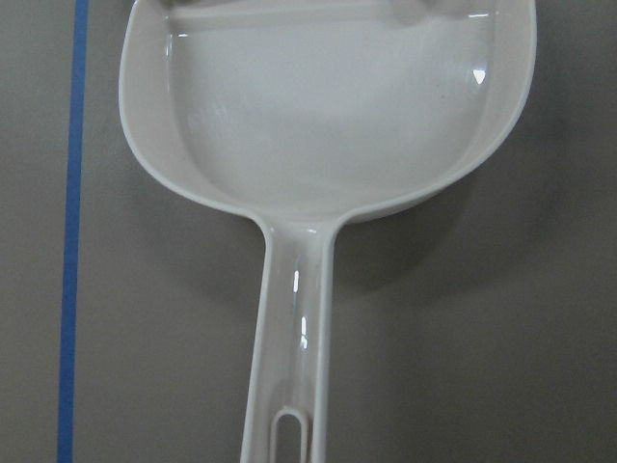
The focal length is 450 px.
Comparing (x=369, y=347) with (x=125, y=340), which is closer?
(x=369, y=347)

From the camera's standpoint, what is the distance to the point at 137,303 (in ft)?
0.90

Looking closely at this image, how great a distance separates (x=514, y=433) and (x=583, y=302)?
7.9 centimetres

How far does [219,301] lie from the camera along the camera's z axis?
0.879 ft

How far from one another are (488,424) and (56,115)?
0.33 metres

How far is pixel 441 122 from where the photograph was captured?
26.5 cm

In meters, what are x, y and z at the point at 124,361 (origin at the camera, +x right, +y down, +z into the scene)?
(-0.111, 0.077, 0.270)

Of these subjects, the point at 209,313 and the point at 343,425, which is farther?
the point at 209,313

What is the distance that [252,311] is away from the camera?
26.4cm

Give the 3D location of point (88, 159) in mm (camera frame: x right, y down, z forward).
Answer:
(-145, -49, 295)

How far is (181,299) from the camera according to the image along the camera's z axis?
27.1 cm

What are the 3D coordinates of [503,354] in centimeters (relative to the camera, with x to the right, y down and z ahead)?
(10.5, 6.5, 24.1)

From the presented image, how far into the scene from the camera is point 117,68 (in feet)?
0.99

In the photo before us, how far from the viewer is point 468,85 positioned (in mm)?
265

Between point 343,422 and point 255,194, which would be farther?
point 255,194

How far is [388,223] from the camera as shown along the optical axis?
0.26 m

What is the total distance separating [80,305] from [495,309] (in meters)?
0.25

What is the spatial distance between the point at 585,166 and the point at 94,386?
31.3 centimetres

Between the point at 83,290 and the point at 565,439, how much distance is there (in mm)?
287

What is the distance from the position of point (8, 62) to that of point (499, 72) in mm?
330

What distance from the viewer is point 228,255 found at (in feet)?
0.89
